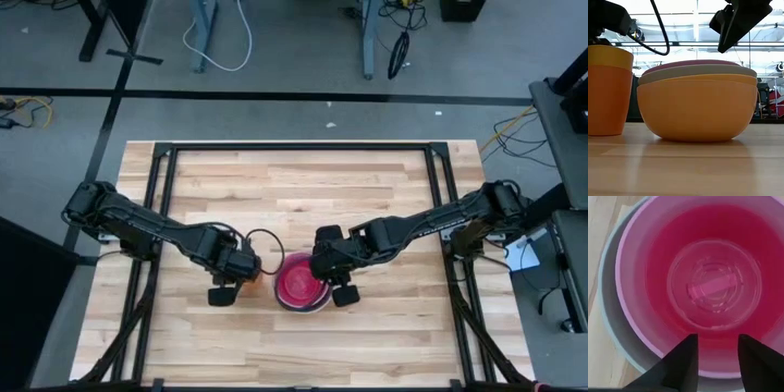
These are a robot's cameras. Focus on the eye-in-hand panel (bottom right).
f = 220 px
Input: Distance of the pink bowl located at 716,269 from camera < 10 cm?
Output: no
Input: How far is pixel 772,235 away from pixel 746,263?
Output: around 42 mm
